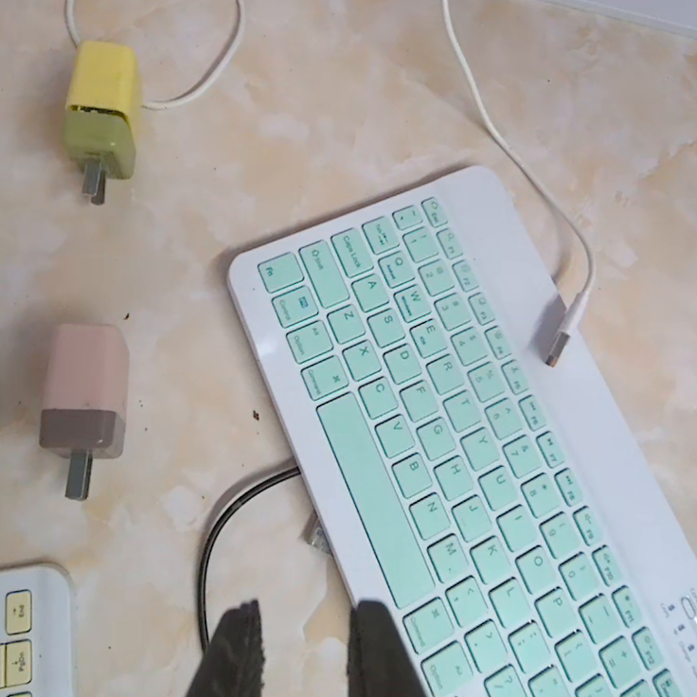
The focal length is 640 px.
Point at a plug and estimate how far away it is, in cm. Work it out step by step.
Position in the image: (84, 384)
Edges: (43, 409), (124, 415)
Size in pixels = sqrt((124 - 43)**2 + (415 - 409)**2) = 81 px
Actual size ~ 2.9 cm
Distance from the camera = focal length * actual size / size in pixels = 640 * 2.9 / 81 = 22.9 cm
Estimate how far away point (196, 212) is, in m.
0.310
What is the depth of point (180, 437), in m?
0.277
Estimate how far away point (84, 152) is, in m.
0.282
